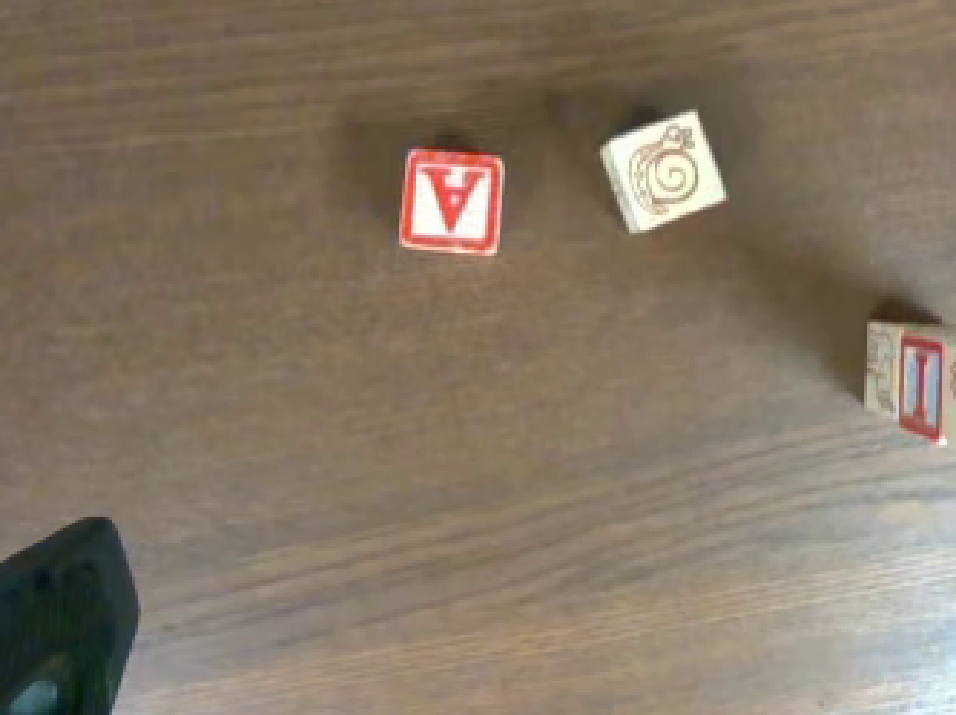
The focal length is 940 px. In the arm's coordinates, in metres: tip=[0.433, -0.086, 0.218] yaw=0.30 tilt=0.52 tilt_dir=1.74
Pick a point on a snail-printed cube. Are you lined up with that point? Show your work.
Snail-printed cube: at (655, 159)
Going straight down, the gripper lands at: (543, 374)
Gap right in the image ≈ 0.034 m
Gap up in the image ≈ 0.070 m
Image right, in the arm's axes = (cos(yaw), sin(yaw)) = (cos(0.30), sin(0.30)) = (0.955, 0.296)
Image up, in the arm's axes = (-sin(yaw), cos(yaw)) = (-0.296, 0.955)
Move = gap right × image right + gap up × image up = 0.034 × (0.955, 0.296) + 0.070 × (-0.296, 0.955) = (0.012, 0.077) m
Goal = tip + move = (0.433, -0.086) + (0.012, 0.077) = (0.445, -0.009) m
Length of the move = √(0.012² + 0.077²) = 0.078 m
Lined up (within 0.02 m)? 0.078 ≥ 0.02, so no
